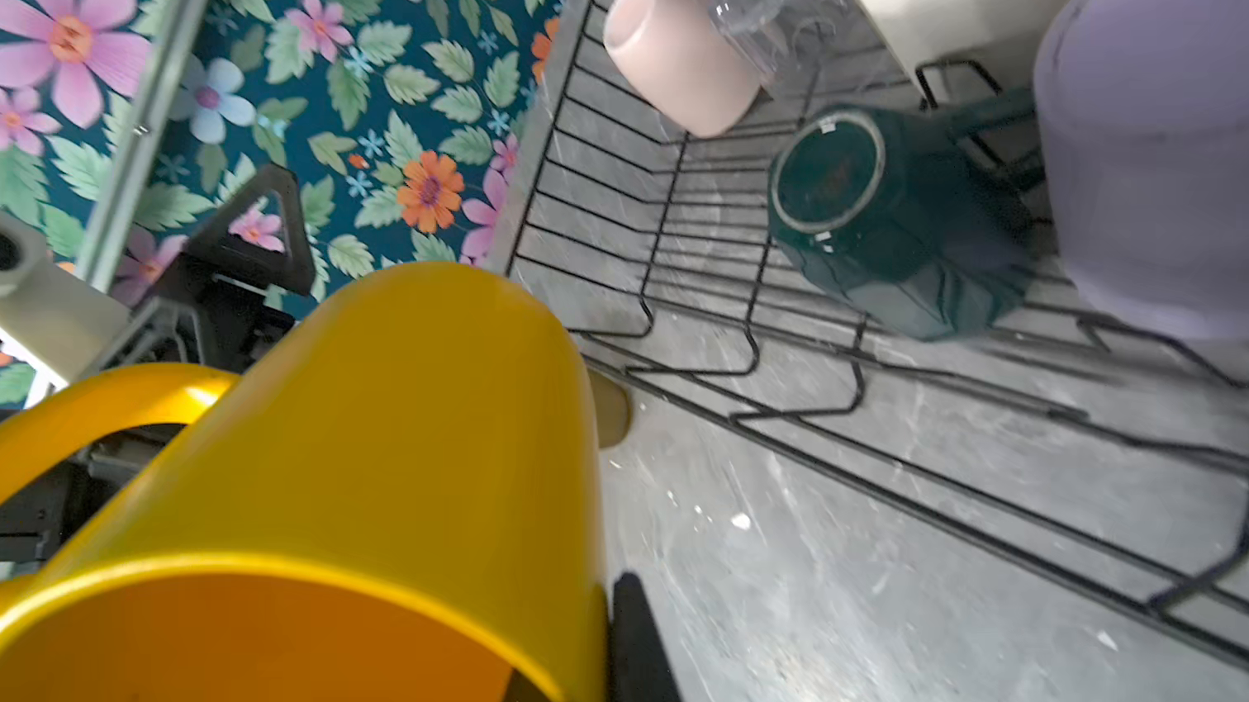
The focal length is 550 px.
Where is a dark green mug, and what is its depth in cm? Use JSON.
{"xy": [892, 222], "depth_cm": 20.6}
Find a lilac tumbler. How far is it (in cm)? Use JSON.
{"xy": [1189, 57], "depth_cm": 13.4}
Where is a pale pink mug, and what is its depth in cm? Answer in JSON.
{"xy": [677, 60], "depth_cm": 38.0}
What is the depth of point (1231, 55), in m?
0.129
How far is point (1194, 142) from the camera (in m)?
0.131
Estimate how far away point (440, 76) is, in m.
0.750
